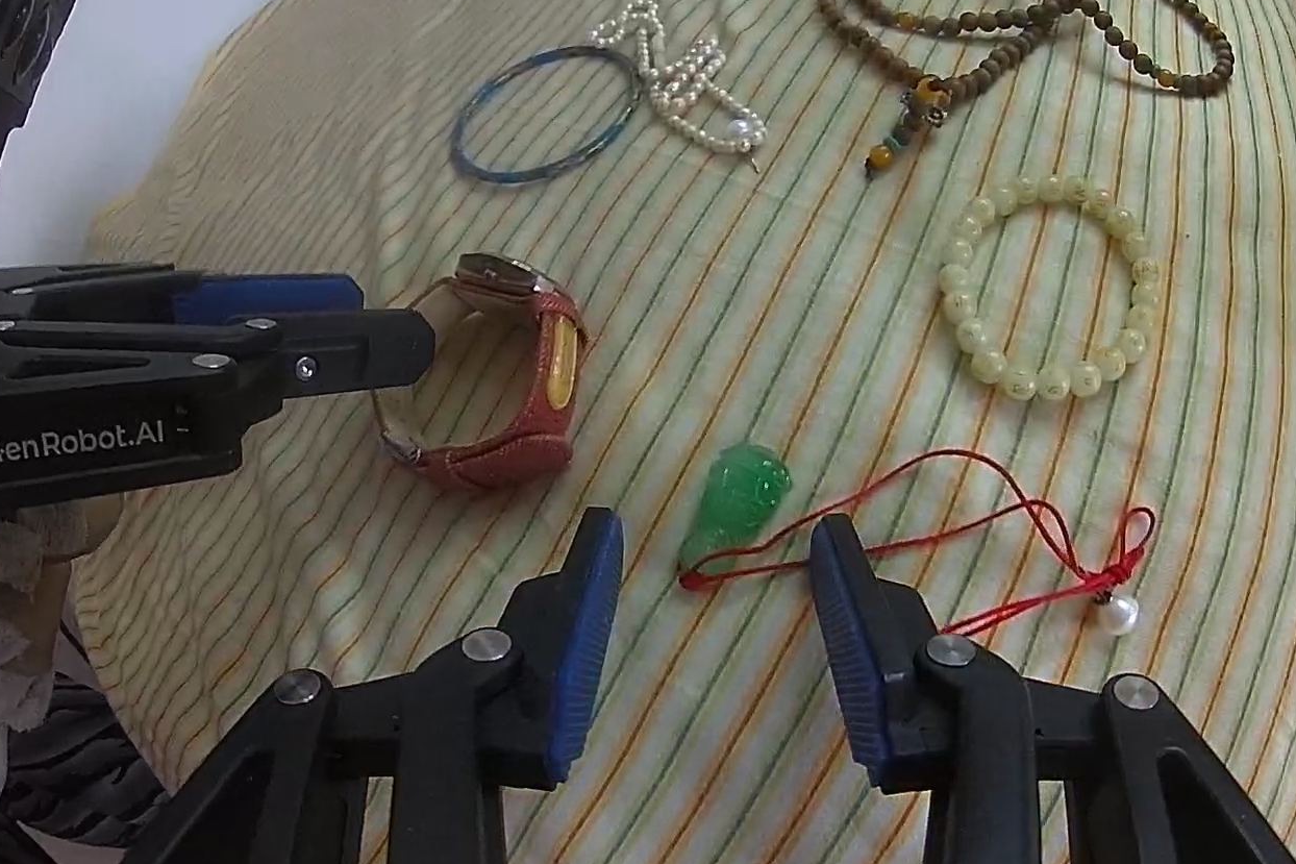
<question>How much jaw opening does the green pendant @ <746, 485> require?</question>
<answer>~15 mm</answer>
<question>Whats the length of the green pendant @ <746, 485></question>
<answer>~30 mm</answer>
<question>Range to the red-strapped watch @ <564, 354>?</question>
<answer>~145 mm</answer>
